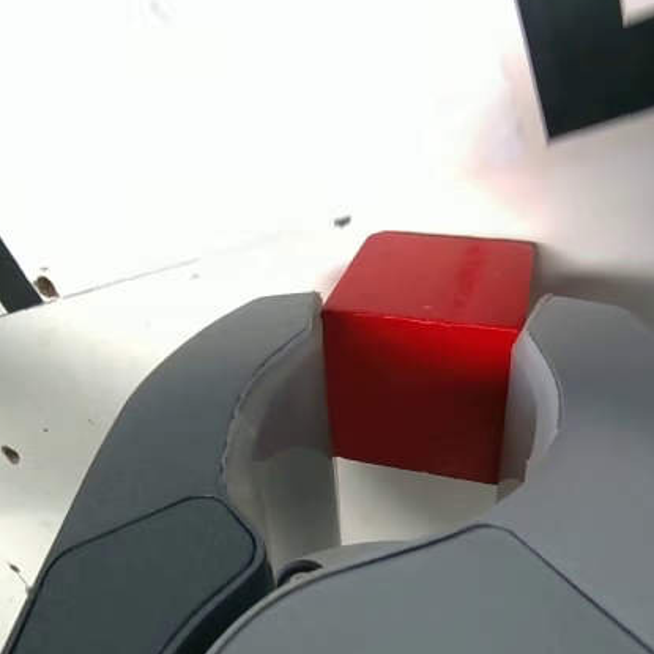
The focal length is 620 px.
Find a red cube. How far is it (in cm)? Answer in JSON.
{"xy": [431, 356], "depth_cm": 11.6}
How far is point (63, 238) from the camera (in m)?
0.19
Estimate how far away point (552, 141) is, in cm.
13.3
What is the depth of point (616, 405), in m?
0.08
